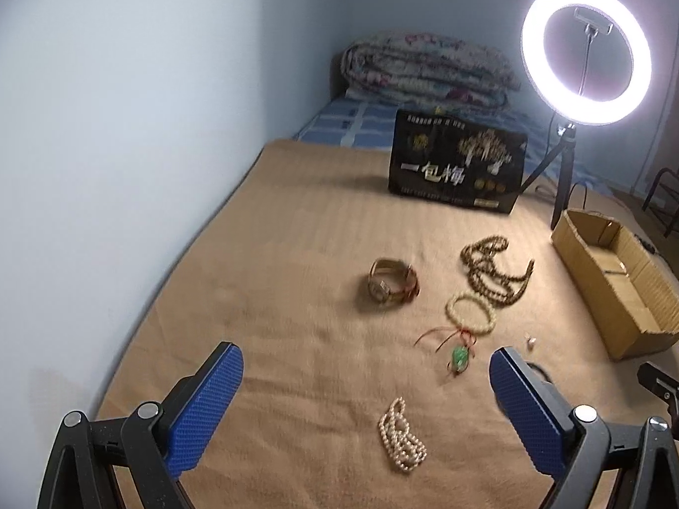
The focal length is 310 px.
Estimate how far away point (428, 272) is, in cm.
38.6
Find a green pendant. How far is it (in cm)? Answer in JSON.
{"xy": [460, 359], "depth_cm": 29.3}
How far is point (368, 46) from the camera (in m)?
0.966
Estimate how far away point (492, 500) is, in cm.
18.5
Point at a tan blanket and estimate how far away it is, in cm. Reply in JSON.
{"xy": [294, 484], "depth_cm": 19.5}
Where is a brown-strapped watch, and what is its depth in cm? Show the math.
Position in the image: (396, 269)
Endpoints: (367, 282), (417, 278)
Apparent span = sqrt((417 - 367)^2 + (282 - 278)^2) = 50 px
Actual span: about 5.9 cm
Depth = focal length * actual span / apparent span = 310 * 5.9 / 50 = 36.6 cm
